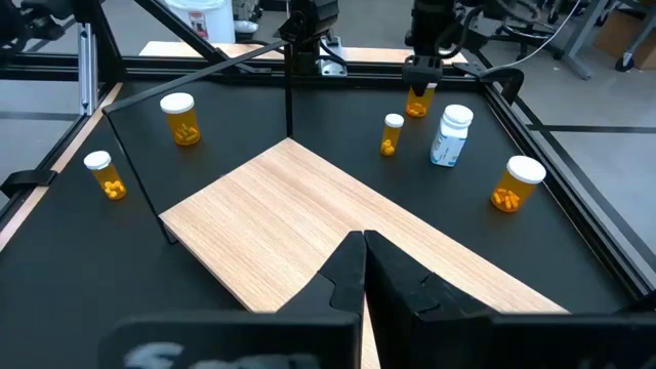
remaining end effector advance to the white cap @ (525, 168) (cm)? ~30.2 centimetres
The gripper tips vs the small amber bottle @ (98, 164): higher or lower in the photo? Lower
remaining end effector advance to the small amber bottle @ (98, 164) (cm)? ~27.6 centimetres
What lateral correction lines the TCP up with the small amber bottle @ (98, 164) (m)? Left: 0.285 metres
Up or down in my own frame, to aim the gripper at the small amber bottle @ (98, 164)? Down
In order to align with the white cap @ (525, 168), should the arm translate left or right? Right
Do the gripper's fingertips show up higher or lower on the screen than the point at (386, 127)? Lower
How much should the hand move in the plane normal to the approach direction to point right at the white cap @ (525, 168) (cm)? Right: 23.4 centimetres; down: 7.0 centimetres
